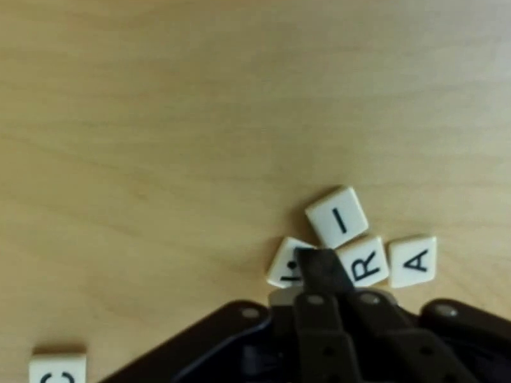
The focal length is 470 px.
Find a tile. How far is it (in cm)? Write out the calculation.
Location: (336, 217)
Edges: (315, 230), (360, 207)
Size in the image = √((360 − 315)² + (230 − 207)²) = 51 px
Physical size ≈ 1.9 cm
Depth = focal length × physical size ÷ size in the image = 470 × 1.9 ÷ 51 = 17.5 cm
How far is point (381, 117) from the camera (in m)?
0.163
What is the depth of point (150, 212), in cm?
15.7
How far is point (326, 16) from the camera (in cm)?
14.8
